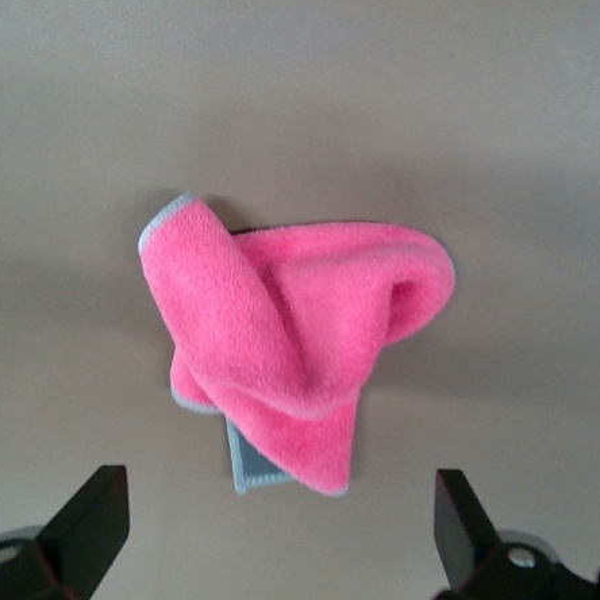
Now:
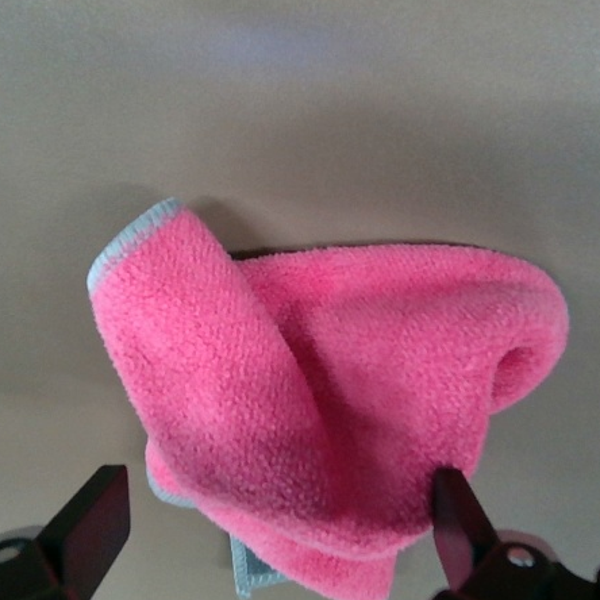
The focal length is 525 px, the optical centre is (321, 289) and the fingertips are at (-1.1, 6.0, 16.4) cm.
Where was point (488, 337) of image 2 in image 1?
[384, 269]
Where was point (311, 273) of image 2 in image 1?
[279, 242]
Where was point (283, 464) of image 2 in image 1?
[257, 349]
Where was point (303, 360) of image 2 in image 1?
[273, 294]
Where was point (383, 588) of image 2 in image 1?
[341, 478]
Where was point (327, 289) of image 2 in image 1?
[290, 252]
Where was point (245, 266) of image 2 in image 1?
[237, 238]
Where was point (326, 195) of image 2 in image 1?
[288, 192]
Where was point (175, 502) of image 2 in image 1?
[190, 407]
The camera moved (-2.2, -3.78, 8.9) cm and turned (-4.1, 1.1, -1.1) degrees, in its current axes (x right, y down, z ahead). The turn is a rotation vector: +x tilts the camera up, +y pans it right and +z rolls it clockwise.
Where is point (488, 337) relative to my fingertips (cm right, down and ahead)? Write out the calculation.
In image 1: (384, 269)
Lens distortion: small
Without the rotation = (384, 269) rotated by (4.1, -1.1, 1.1) degrees = (375, 232)
Shift in x = 375 - 488 = -113 px
Pixels from centre = 375 - 321 = 54 px
Depth = (focal length * move right - pixels from centre * move ahead) / shift = (525 * (-2.2) - 54 * 8.9) / (-113) = (-1155 - 480.6) / (-113) = -1635.6 / (-113) = 14.5 cm
Right of the camera = (x - centre x) * depth / focal length = (488 - 321) * 14.5 / 525 = 4.6 cm
Down from the camera = (y - centre y) * depth / focal length = (337 - 289) * 14.5 / 525 = 1.3 cm
Offset = (right, down, depth) - fingertips = (4.6, 1.3, 14.5) - (-1.1, 6.0, 16.4) = (5.7, -4.7, -1.9) cm
Is that point where the fingertips would close? no
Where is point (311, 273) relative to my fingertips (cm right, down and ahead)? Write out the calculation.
In image 1: (279, 242)
Lens distortion: small
Without the rotation = (279, 242) rotated by (4.1, -1.1, 1.1) degrees = (270, 203)
Shift in y = 203 - 273 = -70 px
Pixels from centre = 203 - 289 = -86 px
Depth = (focal length * move down - pixels from centre * move ahead) / shift = (525 * (-3.78) - (-86) * 8.9) / (-70) = (-1984.5 - (-765.4)) / (-70) = -1219.1 / (-70) = 17.4 cm
Right of the camera = (x - centre x) * depth / focal length = (311 - 321) * 17.4 / 525 = -0.3 cm
Down from the camera = (y - centre y) * depth / focal length = (273 - 289) * 17.4 / 525 = -0.5 cm
Offset = (right, down, depth) - fingertips = (-0.3, -0.5, 17.4) - (-1.1, 6.0, 16.4) = (0.8, -6.5, 1.0) cm
Is that point where the fingertips would close? no
